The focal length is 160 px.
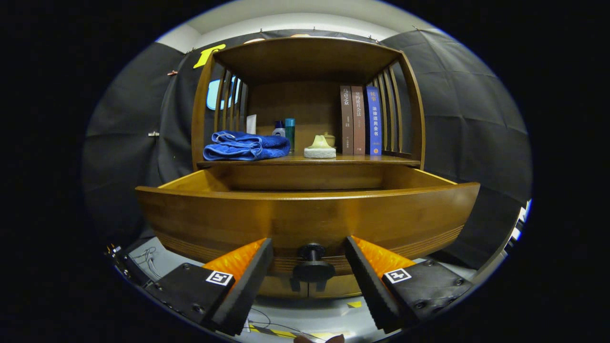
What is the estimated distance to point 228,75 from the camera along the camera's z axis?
0.372 metres

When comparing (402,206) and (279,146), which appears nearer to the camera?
(402,206)

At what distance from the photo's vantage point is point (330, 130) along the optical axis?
60.3cm

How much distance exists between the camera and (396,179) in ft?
1.215

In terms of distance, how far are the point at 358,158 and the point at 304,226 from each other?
0.251m

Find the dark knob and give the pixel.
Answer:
(312, 264)

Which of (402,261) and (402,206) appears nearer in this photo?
(402,261)

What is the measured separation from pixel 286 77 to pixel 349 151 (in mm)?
434

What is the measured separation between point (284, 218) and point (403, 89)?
3.841ft

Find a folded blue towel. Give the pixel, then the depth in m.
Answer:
[245, 146], 0.310 m

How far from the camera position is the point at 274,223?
0.457ft

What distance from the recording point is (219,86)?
33.5 centimetres

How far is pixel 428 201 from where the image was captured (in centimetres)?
14.0

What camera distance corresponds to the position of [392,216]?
0.465ft

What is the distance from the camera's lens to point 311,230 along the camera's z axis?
0.142m

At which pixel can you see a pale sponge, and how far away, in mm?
[320,147], 335 mm

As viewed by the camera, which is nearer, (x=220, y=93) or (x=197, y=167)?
(x=197, y=167)

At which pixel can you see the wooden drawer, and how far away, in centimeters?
(307,216), 13.8 centimeters

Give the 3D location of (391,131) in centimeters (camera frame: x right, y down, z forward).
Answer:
(25.9, -16.8, 42.2)

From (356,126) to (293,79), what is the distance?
0.366 metres

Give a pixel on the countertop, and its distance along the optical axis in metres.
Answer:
(362, 160), 0.294 metres

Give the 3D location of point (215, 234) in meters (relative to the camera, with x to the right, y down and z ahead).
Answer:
(-0.104, 0.072, 0.142)
